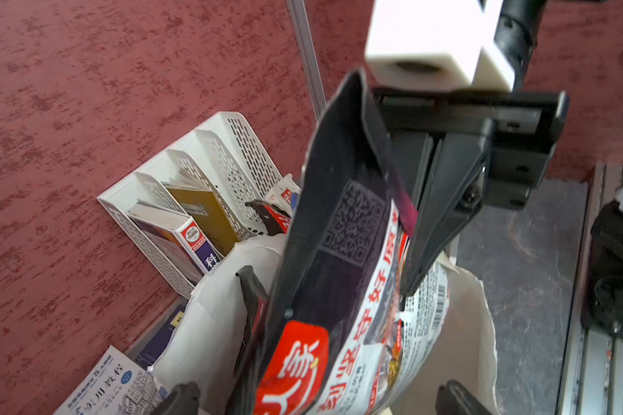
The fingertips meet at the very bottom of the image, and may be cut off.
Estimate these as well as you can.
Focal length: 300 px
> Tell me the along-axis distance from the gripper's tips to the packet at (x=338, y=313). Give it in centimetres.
Approximately 0.5 cm.
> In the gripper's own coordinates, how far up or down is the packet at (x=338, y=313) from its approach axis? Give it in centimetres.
Up by 2.8 cm.
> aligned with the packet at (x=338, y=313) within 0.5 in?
no
